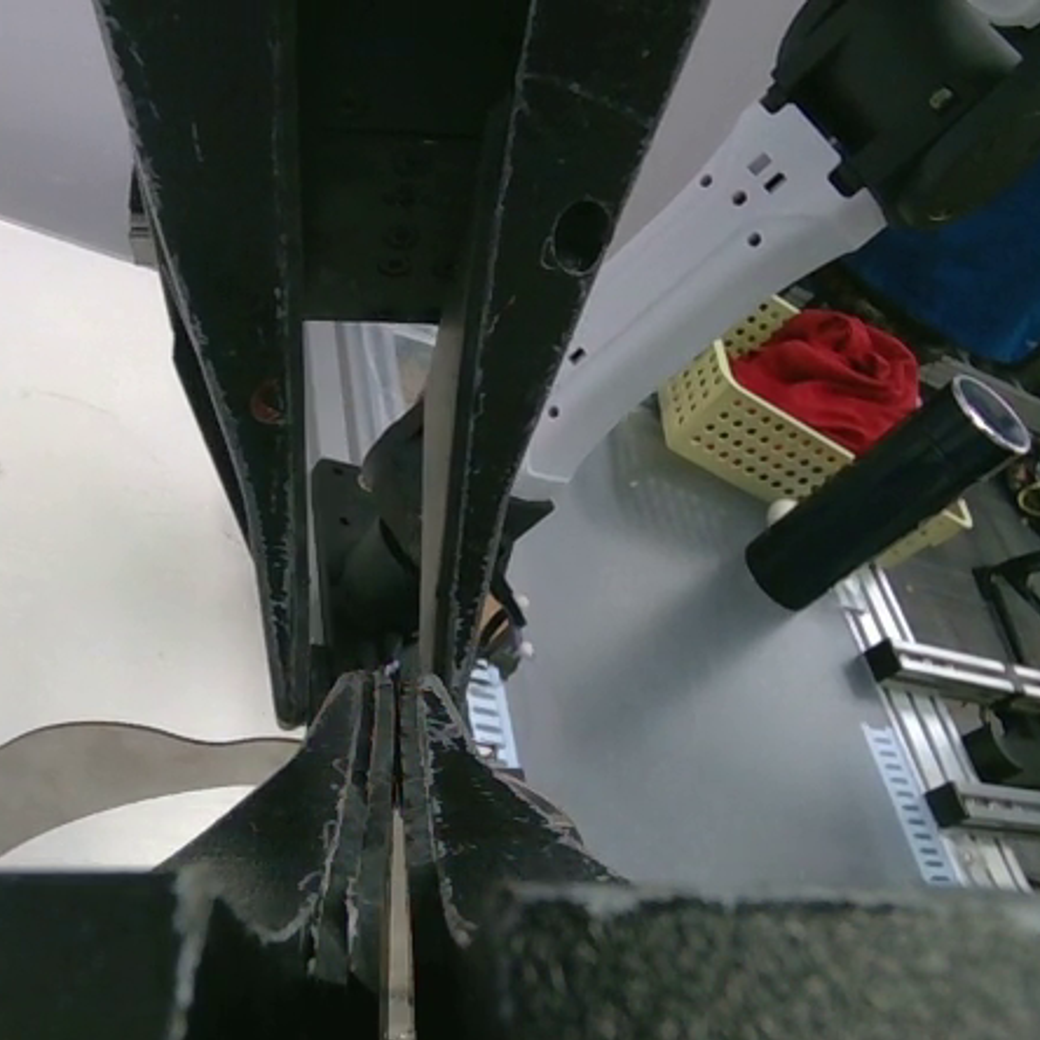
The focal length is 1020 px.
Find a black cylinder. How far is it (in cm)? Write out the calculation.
Position in the image: (963, 434)
Edge pixels: (757, 579), (1006, 404)
Apparent size = √((1006 - 757)² + (579 - 404)²) = 304 px
Physical size ≈ 21.5 cm
Distance from the camera = focal length × physical size / apparent size = 1020 × 21.5 / 304 = 72.1 cm
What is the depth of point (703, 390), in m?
0.824
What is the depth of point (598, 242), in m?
0.141
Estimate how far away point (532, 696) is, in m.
0.627
